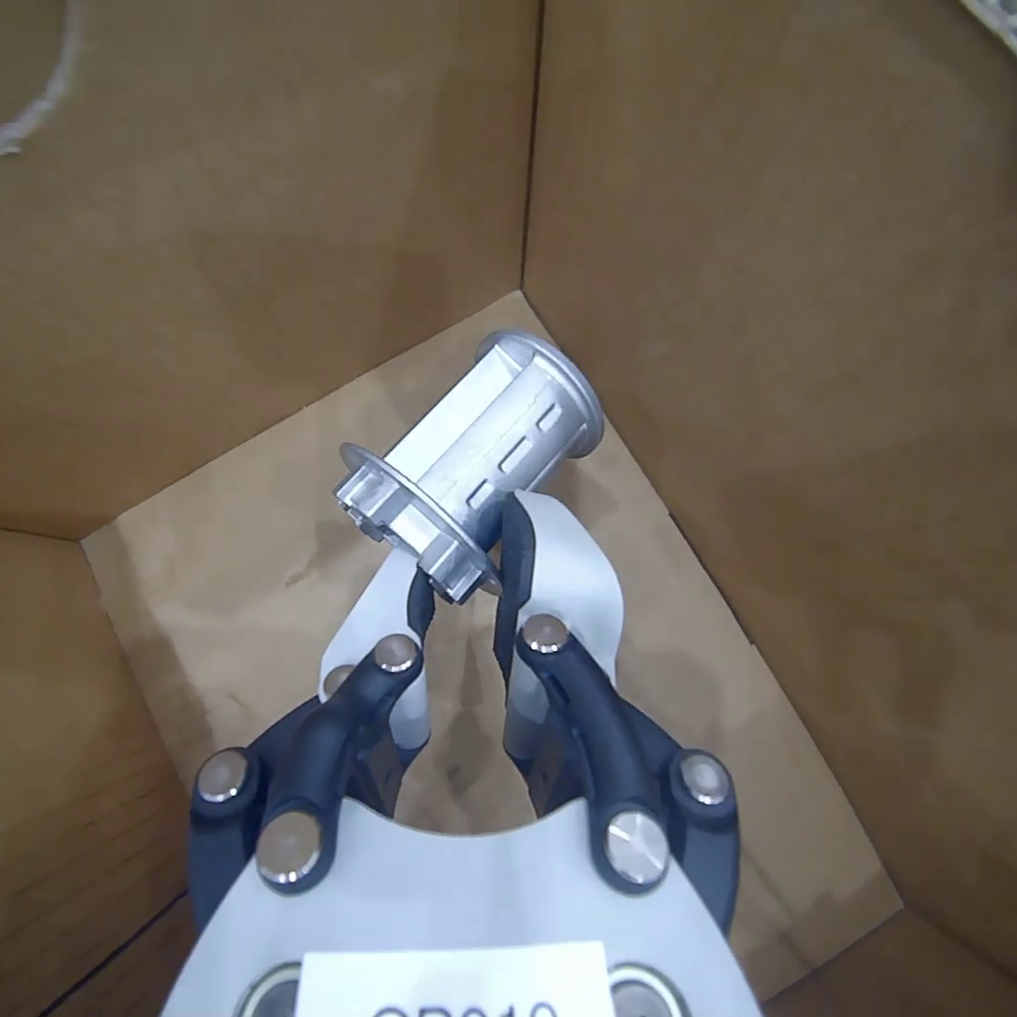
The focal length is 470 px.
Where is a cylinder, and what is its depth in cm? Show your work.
Position in the image: (526, 407)
Endpoints: (396, 545), (556, 349)
Apparent size = √((556 - 396)² + (545 - 349)²) = 253 px
Physical size ≈ 6.5 cm
Distance = focal length × physical size / apparent size = 470 × 6.5 / 253 = 12.1 cm
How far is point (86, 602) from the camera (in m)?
0.170
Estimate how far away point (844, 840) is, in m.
0.158
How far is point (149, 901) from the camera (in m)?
0.124
